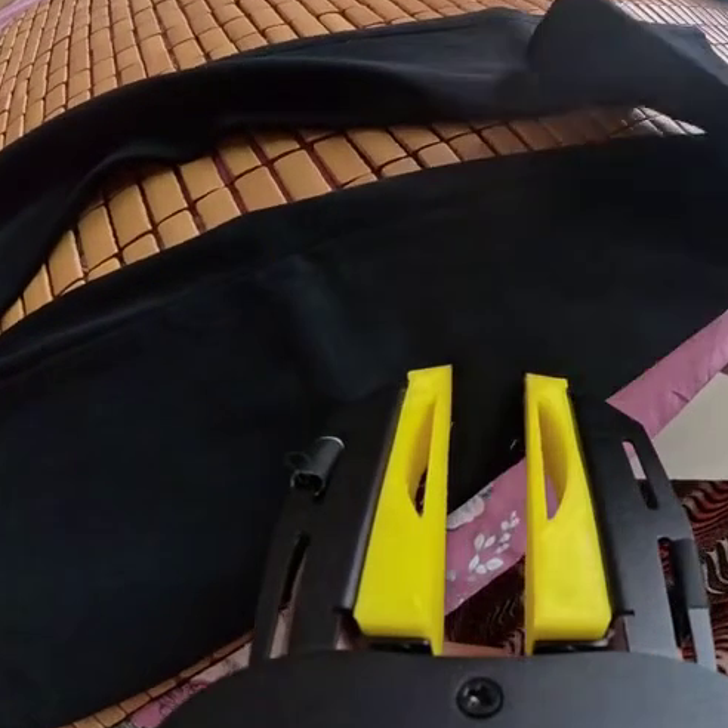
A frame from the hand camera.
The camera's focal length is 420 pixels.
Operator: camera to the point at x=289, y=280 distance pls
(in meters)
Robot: 0.203 meters
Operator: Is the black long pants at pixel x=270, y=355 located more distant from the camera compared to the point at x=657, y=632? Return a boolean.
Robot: true
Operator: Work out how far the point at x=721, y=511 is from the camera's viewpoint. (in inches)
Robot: 10.2 inches
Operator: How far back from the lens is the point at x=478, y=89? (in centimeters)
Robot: 24.0 centimeters
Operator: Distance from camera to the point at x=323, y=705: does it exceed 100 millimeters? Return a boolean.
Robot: false
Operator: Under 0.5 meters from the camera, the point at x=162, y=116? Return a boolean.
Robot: true
